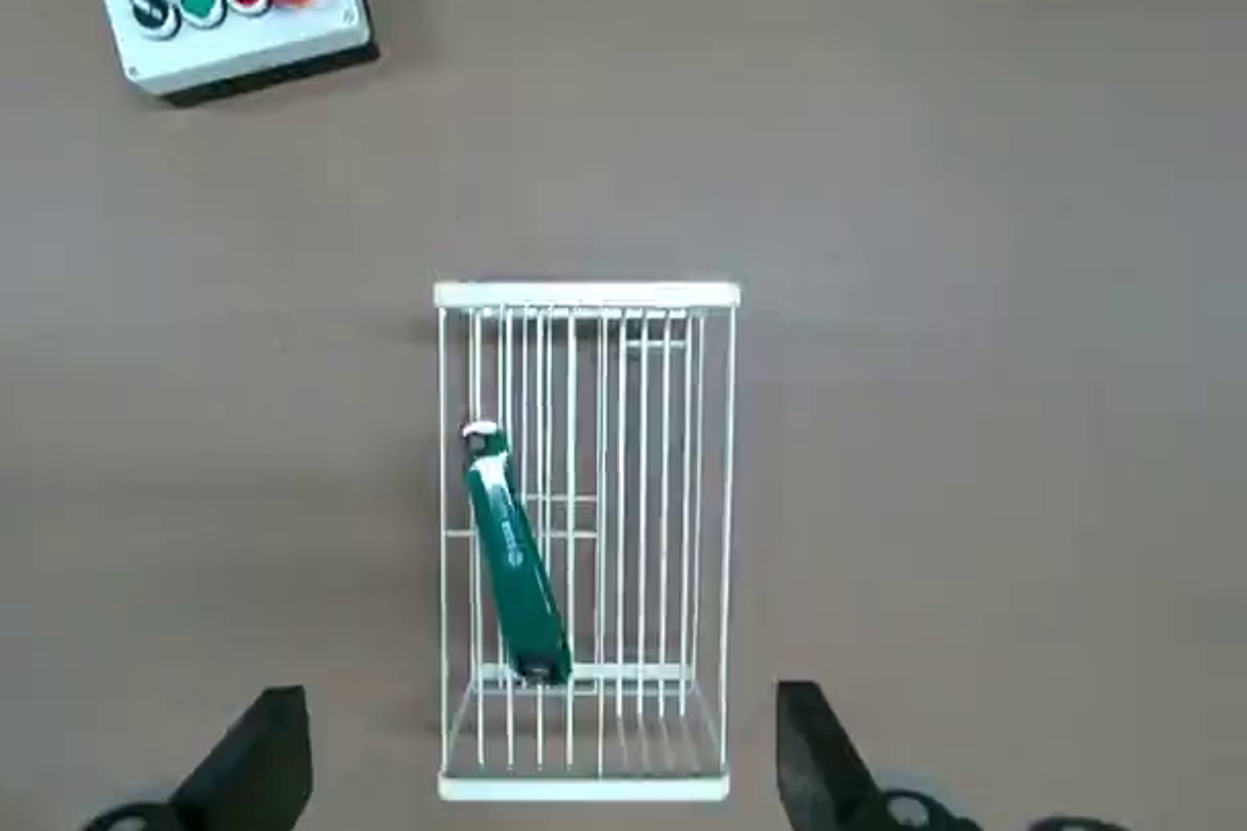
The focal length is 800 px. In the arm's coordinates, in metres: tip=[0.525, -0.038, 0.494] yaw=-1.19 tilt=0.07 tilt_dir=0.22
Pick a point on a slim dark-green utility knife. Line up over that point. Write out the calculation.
Slim dark-green utility knife: pixel (534, 632)
Spot straight below the gripper: (579, 448)
Offset right in the image: about -0.027 m
Offset up in the image: about -0.094 m
Image right, in the arm's axes = (cos(yaw), sin(yaw)) = (cos(-1.19), sin(-1.19)) = (0.372, -0.928)
Image up, in the arm's axes = (-sin(yaw), cos(yaw)) = (0.928, 0.372)
Move = offset right * image right + offset up * image up = -0.027 * (0.372, -0.928) + (-0.094) * (0.928, 0.372) = (-0.097, -0.010) m
Target = tip + move = (0.525, -0.038) + (-0.097, -0.010) = (0.428, -0.048) m
Distance to move = sqrt((-0.097)^2 + (-0.010)^2) = 0.098 m
Lined up before the move (within 0.02 m)? 0.098 >= 0.02, so no
